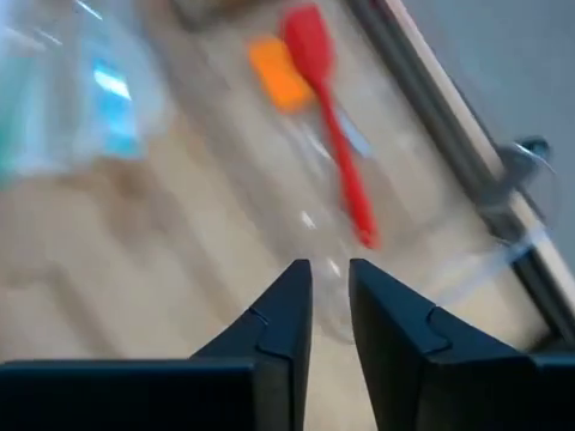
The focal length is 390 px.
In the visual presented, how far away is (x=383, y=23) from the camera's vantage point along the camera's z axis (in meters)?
0.317

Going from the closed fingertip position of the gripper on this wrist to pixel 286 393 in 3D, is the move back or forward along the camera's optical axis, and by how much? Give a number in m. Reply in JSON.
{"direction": "back", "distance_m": 0.055}

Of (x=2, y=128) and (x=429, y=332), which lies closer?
(x=429, y=332)

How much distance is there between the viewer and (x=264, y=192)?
328mm

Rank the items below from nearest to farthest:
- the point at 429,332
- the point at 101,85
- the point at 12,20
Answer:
the point at 429,332
the point at 101,85
the point at 12,20

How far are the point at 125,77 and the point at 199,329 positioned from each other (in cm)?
19.8

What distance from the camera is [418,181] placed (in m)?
0.334

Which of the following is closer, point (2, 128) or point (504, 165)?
point (2, 128)

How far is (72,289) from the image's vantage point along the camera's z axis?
12.47 inches

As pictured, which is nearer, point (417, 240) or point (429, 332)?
point (429, 332)

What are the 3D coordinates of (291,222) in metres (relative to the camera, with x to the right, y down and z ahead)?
(0.004, 0.005, 0.329)

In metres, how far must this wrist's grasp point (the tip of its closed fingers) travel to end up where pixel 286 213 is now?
0.221

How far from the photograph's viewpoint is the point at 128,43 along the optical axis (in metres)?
0.255

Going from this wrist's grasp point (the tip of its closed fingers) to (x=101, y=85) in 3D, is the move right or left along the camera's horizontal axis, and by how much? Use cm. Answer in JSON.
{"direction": "left", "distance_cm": 12.9}

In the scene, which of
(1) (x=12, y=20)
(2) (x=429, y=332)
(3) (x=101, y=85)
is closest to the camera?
(2) (x=429, y=332)

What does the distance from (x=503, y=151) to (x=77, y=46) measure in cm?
33.8

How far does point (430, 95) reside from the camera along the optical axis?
319 millimetres

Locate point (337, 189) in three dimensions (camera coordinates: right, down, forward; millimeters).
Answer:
(42, -22, 331)

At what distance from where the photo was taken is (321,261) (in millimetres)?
329

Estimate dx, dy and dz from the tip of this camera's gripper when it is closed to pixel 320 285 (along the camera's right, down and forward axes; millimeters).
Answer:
(14, 41, 220)

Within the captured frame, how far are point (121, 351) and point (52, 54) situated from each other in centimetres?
22.7

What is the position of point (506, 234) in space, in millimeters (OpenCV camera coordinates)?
(184, 16, 321)

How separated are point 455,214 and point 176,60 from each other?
0.889ft

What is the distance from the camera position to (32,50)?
272 mm

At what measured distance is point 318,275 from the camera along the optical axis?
12.95 inches

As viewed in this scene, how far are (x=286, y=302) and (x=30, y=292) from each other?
1.036ft

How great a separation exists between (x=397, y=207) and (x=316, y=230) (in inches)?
2.84
